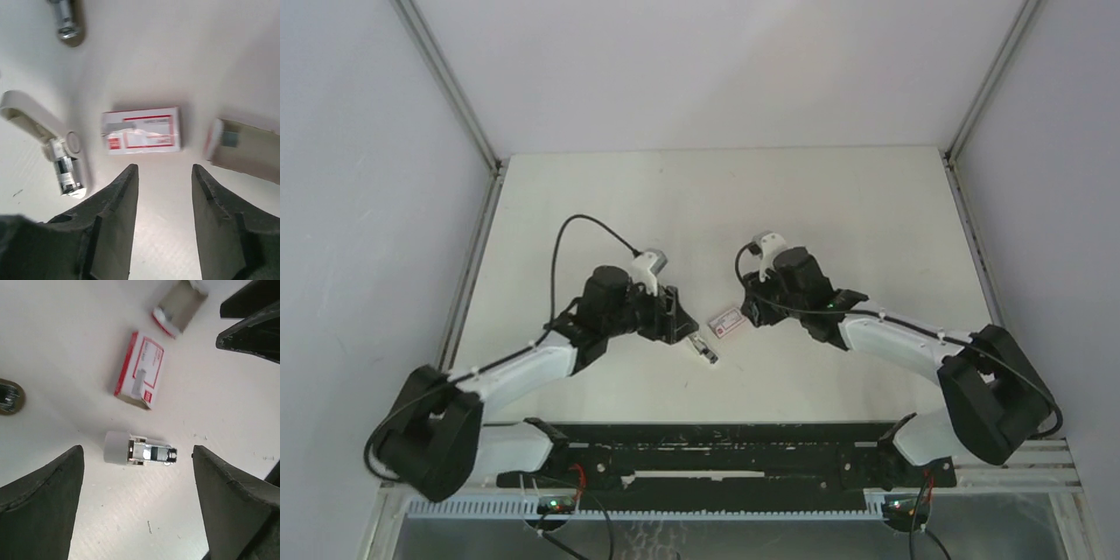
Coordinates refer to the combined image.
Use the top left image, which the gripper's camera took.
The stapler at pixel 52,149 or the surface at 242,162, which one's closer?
The surface at 242,162 is closest.
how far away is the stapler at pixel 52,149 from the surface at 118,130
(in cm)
Approximately 6.4 centimeters.
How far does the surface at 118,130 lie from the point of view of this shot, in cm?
I'd estimate 21.9 centimeters.
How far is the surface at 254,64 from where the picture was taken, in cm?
It's about 19.8 centimeters away.
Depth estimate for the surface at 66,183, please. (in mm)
The depth is 236 millimeters.
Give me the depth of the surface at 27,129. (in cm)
Approximately 21.3 centimeters.
